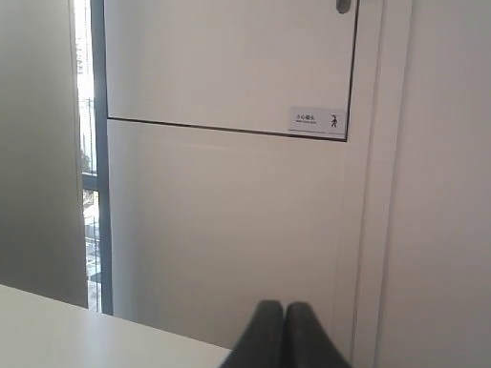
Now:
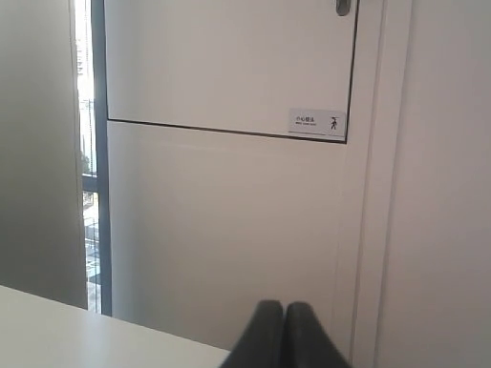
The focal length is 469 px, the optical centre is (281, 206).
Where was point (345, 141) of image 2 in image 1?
[345, 139]
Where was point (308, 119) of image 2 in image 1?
[308, 117]
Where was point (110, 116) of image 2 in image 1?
[110, 115]
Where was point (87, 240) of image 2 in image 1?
[87, 239]
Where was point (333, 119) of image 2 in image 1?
[334, 117]
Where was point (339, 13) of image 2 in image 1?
[339, 11]
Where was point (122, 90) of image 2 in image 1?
[122, 88]
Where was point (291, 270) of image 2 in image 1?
[292, 269]
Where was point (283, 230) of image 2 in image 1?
[283, 229]
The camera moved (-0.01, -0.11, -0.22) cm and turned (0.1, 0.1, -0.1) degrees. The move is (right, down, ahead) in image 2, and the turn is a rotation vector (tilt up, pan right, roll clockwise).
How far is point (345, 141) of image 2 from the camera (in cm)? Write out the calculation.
Same point in image 1: (345, 139)
Lens distortion: small
With the camera's turn undone = (345, 139) rotated by (-0.1, -0.1, 0.1) degrees = (344, 140)
Parallax in x = 344 − 345 = -1 px, too small to triangulate
Estimated depth ≈ 115.7 cm
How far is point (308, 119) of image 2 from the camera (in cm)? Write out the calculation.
Same point in image 1: (308, 117)
Lens distortion: small
With the camera's turn undone = (308, 117) rotated by (-0.1, -0.1, 0.1) degrees = (307, 118)
Parallax in x = 307 − 308 = -1 px, too small to triangulate
Estimated depth ≈ 119.4 cm
